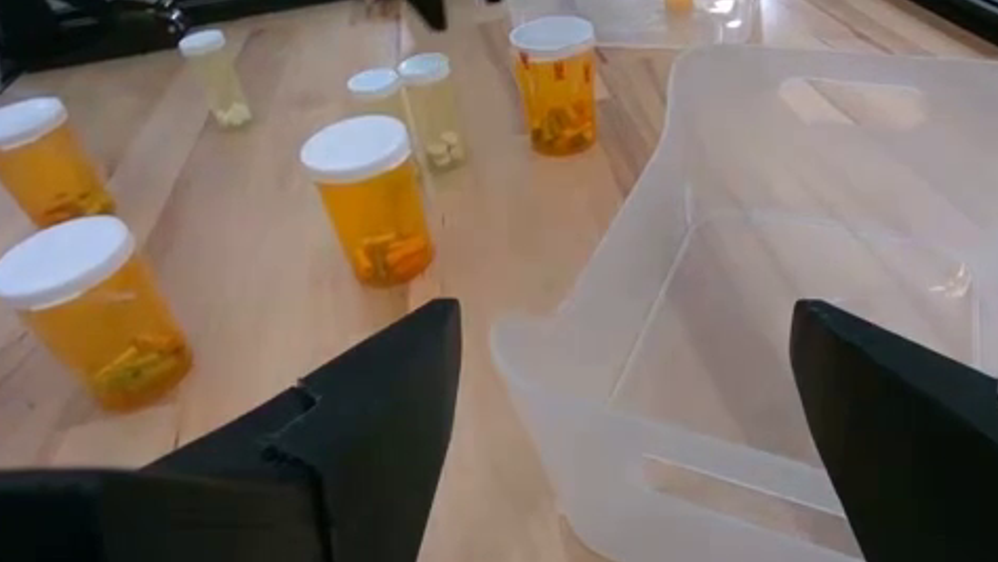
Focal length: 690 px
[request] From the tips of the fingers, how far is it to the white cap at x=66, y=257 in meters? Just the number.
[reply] 0.23
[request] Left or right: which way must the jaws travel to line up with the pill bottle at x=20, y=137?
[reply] left
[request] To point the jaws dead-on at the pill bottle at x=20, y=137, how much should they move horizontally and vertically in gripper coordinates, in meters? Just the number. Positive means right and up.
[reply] (-0.28, -0.03)
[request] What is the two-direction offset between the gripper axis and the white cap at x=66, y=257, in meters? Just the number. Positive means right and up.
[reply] (-0.19, -0.04)
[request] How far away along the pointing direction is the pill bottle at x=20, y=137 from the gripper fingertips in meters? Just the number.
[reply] 0.23
